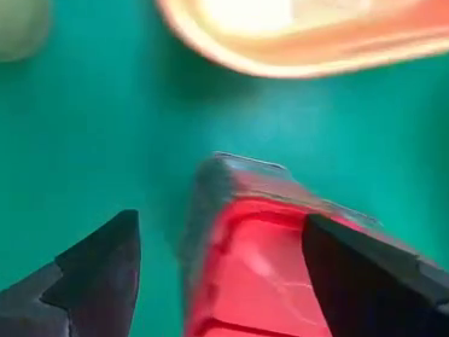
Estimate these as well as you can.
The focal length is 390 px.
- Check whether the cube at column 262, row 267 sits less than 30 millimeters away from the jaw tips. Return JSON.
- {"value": true}
